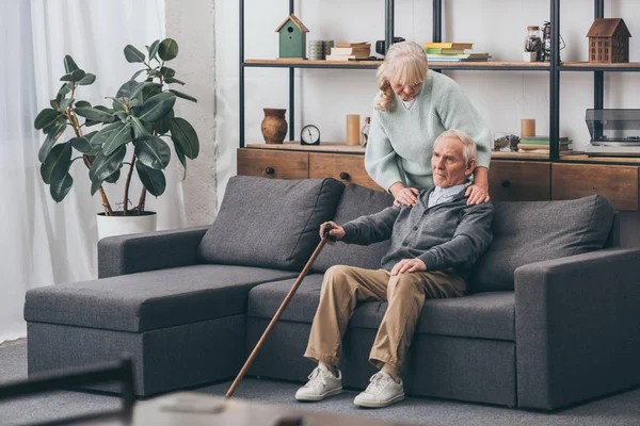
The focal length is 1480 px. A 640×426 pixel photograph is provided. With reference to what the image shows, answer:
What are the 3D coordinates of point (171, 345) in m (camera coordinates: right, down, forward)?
(-0.55, 0.49, 5.44)

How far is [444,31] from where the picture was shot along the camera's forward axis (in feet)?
23.2

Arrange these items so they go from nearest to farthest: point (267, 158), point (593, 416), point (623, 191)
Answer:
point (593, 416) < point (623, 191) < point (267, 158)

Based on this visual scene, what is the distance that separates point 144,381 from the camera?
17.5ft

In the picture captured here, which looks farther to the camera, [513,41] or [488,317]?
[513,41]

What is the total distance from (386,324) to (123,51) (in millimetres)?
3013

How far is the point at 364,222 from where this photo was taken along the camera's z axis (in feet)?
18.7

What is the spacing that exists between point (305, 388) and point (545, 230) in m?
1.08

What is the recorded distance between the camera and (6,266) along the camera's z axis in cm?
694

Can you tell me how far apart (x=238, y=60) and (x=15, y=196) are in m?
1.63

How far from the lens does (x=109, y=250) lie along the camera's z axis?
6.20 metres

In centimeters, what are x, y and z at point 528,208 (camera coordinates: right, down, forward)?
(80, -2, 570)

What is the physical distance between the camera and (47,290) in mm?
5607

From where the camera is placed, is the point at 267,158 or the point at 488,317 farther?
the point at 267,158

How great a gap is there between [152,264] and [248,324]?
68cm

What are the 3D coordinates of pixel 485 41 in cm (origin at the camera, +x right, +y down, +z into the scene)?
(78, -81, 691)

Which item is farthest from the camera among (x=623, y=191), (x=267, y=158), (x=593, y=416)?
(x=267, y=158)

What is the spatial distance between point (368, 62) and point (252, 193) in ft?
2.87

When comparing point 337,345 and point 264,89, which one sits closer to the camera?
point 337,345

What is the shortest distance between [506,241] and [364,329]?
2.15 ft

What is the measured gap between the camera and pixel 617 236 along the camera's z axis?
565 cm

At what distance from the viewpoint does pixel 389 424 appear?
6.55 feet

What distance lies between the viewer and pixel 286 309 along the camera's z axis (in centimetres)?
562
